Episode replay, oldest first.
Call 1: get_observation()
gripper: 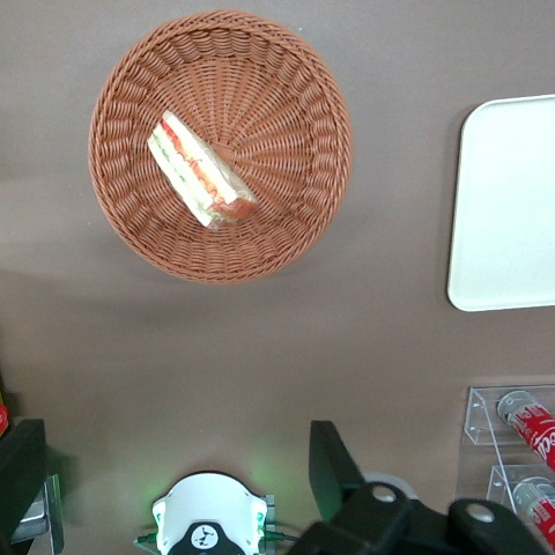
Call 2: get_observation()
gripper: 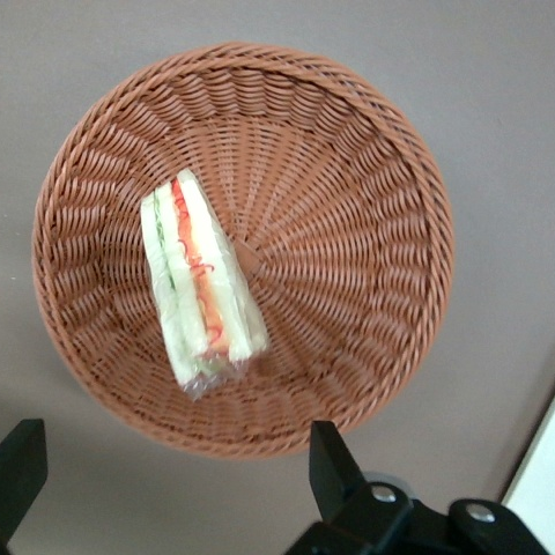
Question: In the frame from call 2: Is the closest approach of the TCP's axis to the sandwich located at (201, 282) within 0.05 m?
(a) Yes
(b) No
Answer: a

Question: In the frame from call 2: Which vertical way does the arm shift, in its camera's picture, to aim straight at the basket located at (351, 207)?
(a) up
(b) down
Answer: a

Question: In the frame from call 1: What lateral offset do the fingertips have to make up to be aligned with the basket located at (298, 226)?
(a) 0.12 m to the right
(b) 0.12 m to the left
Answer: a

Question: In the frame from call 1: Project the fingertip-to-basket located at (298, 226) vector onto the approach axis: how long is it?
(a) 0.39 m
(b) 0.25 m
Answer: a

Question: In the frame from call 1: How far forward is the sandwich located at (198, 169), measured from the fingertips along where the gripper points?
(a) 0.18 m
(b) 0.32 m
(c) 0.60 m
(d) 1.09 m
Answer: b

